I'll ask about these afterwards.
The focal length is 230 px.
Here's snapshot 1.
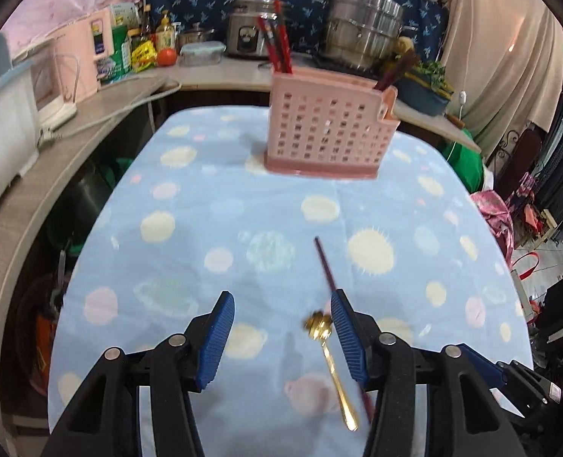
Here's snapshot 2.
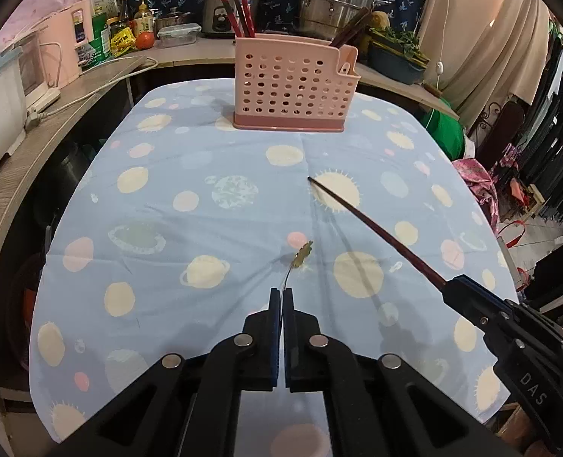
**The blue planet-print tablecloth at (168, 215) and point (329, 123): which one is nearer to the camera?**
the blue planet-print tablecloth at (168, 215)

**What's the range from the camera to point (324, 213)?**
about 10.1 inches

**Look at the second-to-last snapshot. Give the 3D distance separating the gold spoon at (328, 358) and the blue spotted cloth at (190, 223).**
about 8.2 inches

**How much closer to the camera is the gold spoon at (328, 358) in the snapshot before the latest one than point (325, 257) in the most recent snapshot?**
1.6 inches

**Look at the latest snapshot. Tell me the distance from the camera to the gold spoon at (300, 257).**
about 8.6 inches

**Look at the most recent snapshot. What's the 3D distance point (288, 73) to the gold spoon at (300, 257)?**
about 9.6 inches

